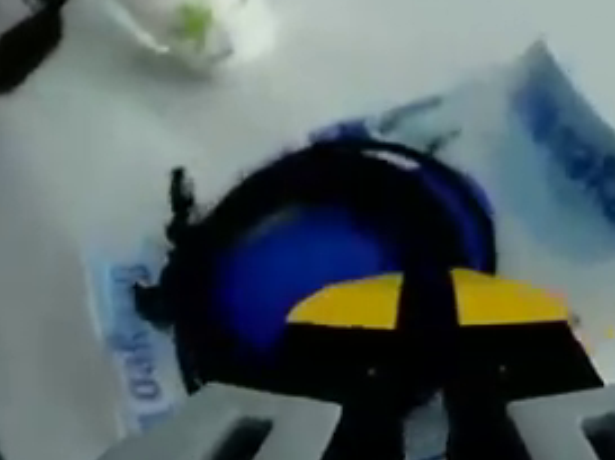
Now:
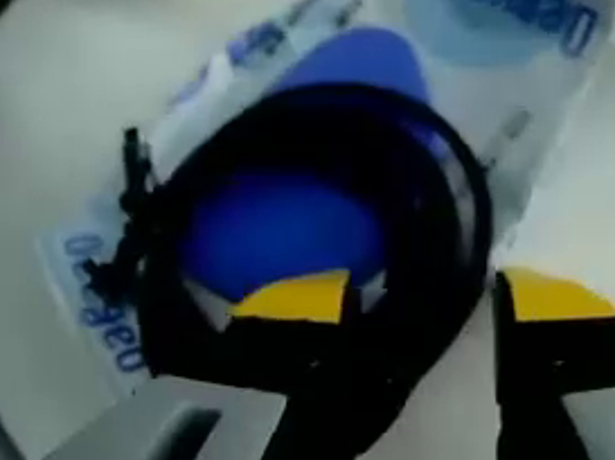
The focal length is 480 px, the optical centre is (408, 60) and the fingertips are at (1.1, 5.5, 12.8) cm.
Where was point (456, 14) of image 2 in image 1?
[546, 180]
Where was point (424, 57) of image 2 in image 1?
[503, 215]
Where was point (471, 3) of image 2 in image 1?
[565, 179]
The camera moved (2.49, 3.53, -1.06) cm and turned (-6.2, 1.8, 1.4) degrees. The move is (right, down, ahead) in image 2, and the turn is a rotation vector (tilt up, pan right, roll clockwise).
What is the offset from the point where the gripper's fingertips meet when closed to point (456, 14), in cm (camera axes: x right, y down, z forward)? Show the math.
Match in image 1: (546, 180)
Lens distortion: small
Corrected for the turn = (546, 180) rotated by (6.2, -1.8, -1.4) degrees = (529, 122)
Disparity in y = 122 − 14 = 108 px
Pixels from centre = 122 − 60 = 62 px
Depth = (focal length × move down − pixels from centre × move ahead) / disparity = (480 × 3.53 − 62 × (-1.06)) / 108 = (1694.4 − (-65.72)) / 108 = 1760.12 / 108 = 16.3 cm
Right of the camera = (x − centre x) × depth / focal length = (456 − 408) × 16.3 / 480 = 1.6 cm
Down from the camera = (y − centre y) × depth / focal length = (14 − 60) × 16.3 / 480 = -1.6 cm
Offset = (right, down, depth) − fingertips = (1.6, -1.6, 16.3) − (1.1, 5.5, 12.8) = (0.5, -7.1, 3.5) cm
Would the fingertips close on that exact spot? no
